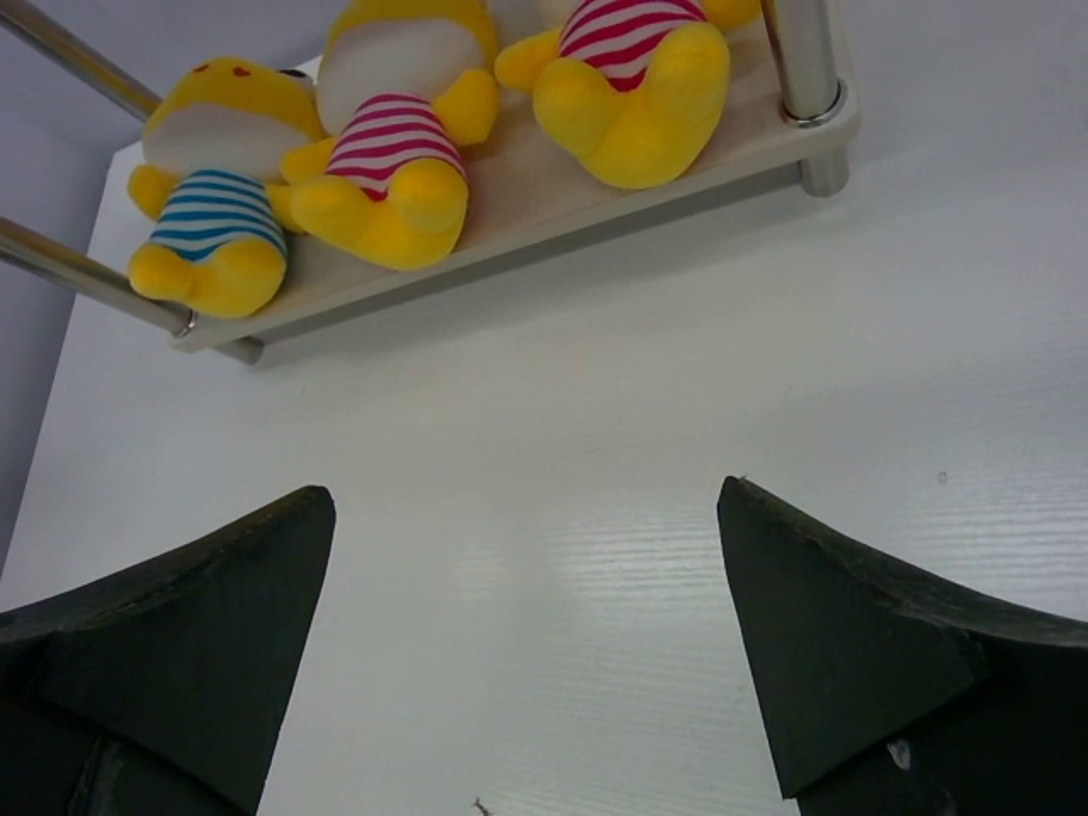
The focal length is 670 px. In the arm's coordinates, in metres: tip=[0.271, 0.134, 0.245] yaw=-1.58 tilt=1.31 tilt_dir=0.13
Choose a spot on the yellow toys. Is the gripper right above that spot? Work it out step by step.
Yellow toys: at (381, 162)
Going straight down, the gripper lands at: (753, 606)
Gap right in the image ≈ -0.134 m
Gap up in the image ≈ 0.224 m
Image right, in the arm's axes = (cos(yaw), sin(yaw)) = (cos(-1.58), sin(-1.58)) = (-0.009, -1.000)
Image up, in the arm's axes = (-sin(yaw), cos(yaw)) = (1.000, -0.009)
Move = gap right × image right + gap up × image up = -0.134 × (-0.009, -1.000) + 0.224 × (1.000, -0.009) = (0.225, 0.132) m
Goal = tip + move = (0.271, 0.134) + (0.225, 0.132) = (0.496, 0.266) m
Distance to move = √(0.225² + 0.132²) = 0.261 m
Lined up (within 0.02 m)? 0.261 ≥ 0.02, so no
